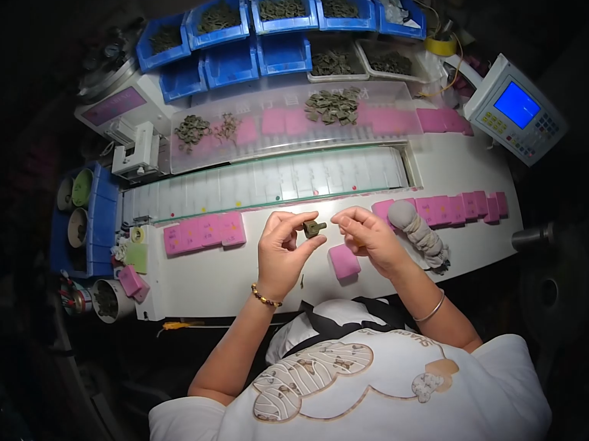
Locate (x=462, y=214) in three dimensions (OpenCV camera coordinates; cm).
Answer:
(45.6, -1.5, 52.2)

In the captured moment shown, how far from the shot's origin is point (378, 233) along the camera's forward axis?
1.061ft

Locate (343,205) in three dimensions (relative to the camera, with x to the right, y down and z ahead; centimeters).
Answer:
(11.9, -3.7, 56.6)

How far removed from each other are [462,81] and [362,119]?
457mm

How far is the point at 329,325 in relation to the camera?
1.147 feet

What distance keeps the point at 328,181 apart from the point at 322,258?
186 mm

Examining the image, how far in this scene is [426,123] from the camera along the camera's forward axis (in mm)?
600

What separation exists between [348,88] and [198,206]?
0.481 meters

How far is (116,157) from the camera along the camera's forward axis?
505 mm

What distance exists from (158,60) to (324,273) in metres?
0.616

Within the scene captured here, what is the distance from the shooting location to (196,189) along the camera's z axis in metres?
0.583

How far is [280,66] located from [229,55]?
214 mm

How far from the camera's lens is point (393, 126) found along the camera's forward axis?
21.68 inches

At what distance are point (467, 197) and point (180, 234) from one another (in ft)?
2.569

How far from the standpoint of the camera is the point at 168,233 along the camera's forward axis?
0.544 m

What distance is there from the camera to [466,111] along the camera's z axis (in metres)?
0.389

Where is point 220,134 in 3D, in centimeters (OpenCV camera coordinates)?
(-16.9, -19.8, 49.9)

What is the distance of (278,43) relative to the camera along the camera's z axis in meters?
0.516
